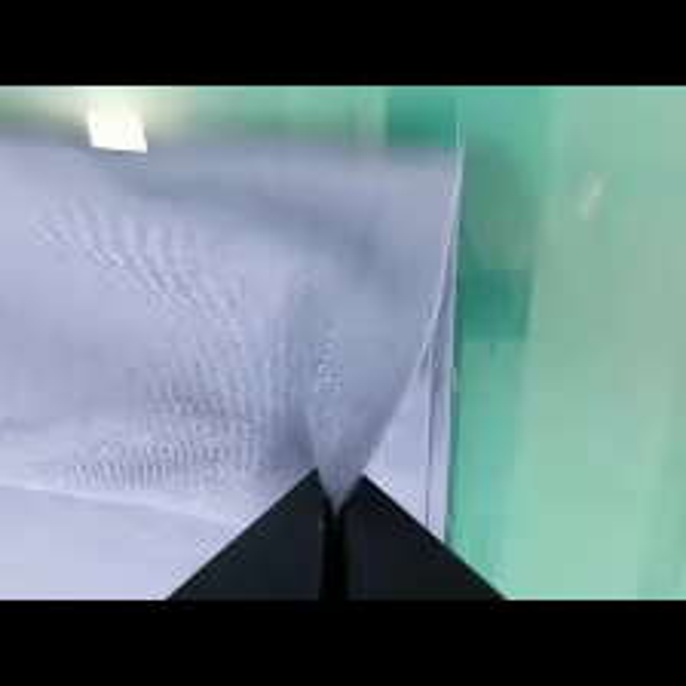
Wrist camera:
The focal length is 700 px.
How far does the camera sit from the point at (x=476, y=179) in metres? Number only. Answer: 0.206
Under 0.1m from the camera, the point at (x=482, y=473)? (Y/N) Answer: N.
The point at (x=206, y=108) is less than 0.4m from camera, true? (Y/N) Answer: Y.
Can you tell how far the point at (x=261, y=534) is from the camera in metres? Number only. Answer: 0.126
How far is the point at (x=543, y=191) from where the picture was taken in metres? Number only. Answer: 0.209
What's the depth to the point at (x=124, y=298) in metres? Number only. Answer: 0.218
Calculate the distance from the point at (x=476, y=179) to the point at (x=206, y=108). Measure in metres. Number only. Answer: 0.083
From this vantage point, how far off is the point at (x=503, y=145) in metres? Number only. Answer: 0.205
